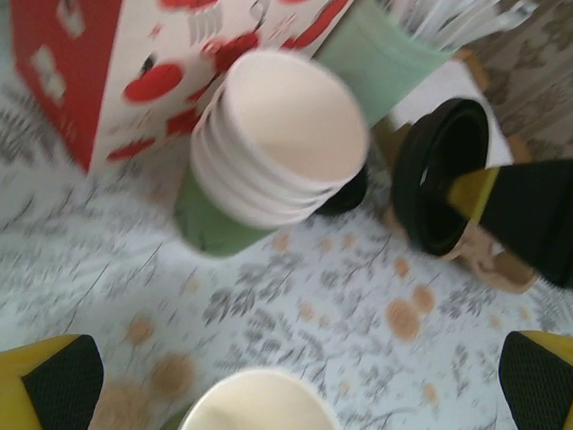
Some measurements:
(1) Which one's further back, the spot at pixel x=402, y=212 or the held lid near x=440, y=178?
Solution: held lid near x=440, y=178
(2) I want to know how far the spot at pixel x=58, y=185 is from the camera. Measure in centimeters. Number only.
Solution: 30.1
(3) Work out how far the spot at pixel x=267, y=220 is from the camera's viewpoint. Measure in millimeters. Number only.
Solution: 242
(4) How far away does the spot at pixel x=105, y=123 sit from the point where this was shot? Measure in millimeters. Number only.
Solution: 257
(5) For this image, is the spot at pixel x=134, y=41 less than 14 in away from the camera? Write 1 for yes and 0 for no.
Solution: 1
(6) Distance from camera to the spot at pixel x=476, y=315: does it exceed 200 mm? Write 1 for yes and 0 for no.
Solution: 1
